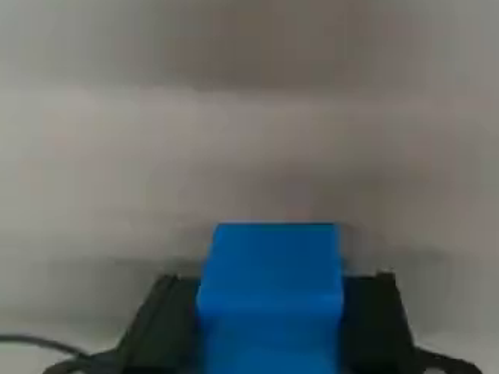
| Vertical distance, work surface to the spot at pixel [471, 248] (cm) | 0.0 |
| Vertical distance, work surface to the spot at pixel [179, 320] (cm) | 4.8 |
